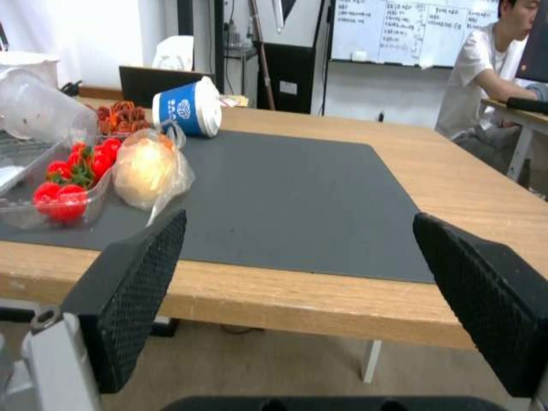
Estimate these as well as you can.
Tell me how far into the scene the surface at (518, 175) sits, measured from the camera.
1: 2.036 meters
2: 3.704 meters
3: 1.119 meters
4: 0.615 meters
3: 1.119 meters

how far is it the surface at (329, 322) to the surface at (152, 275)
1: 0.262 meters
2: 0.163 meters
2: 0.163 meters

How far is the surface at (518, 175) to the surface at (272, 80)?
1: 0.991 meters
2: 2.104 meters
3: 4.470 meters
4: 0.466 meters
2: 2.104 meters

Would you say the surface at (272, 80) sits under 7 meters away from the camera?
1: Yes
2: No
1: Yes

